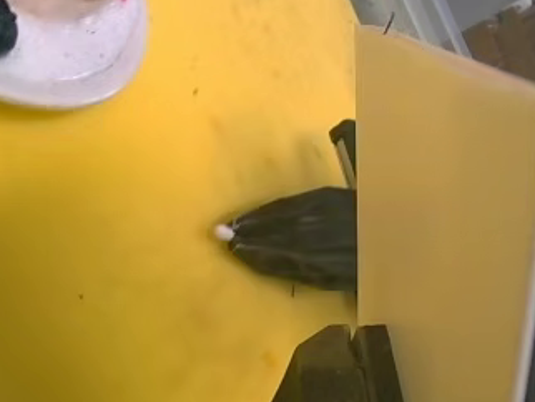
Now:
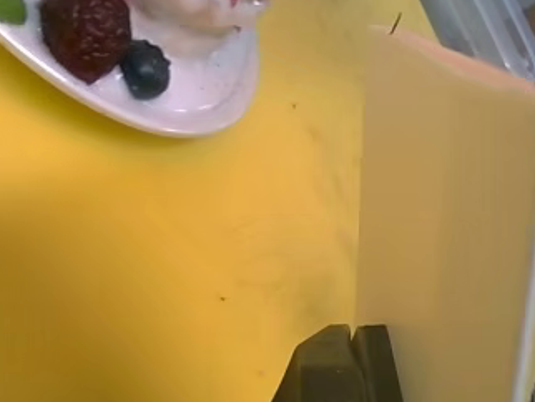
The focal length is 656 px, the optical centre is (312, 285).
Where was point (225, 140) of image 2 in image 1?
[100, 120]
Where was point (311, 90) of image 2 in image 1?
[216, 78]
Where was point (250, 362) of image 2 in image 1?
[109, 372]
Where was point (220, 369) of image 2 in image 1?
[67, 379]
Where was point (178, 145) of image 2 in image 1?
[37, 119]
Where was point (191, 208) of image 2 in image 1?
[47, 191]
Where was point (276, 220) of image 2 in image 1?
[159, 212]
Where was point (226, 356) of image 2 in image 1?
[78, 363]
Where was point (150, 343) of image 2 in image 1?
out of view
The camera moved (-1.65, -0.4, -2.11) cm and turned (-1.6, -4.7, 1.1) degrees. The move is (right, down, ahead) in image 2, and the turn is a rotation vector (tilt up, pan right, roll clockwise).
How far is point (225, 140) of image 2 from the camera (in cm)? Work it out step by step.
In image 1: (100, 120)
Lens distortion: small
Corrected for the turn = (100, 120) rotated by (1.6, 4.7, -1.1) degrees = (153, 108)
Shift in x = 153 − 225 = -72 px
Pixels from centre = 153 − 312 = -159 px
Depth = (focal length × move right − pixels from centre × move ahead) / shift = (656 × (-1.65) − (-159) × (-2.11)) / (-72) = (-1082.4 − 335.49) / (-72) = -1417.89 / (-72) = 19.7 cm
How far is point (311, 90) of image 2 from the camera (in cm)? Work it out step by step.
In image 1: (216, 78)
Lens distortion: small
Corrected for the turn = (216, 78) rotated by (1.6, 4.7, -1.1) degrees = (266, 61)
Shift in x = 266 − 311 = -45 px
Pixels from centre = 266 − 312 = -46 px
Depth = (focal length × move right − pixels from centre × move ahead) / shift = (656 × (-1.65) − (-46) × (-2.11)) / (-45) = (-1082.4 − 97.06) / (-45) = -1179.46 / (-45) = 26.2 cm
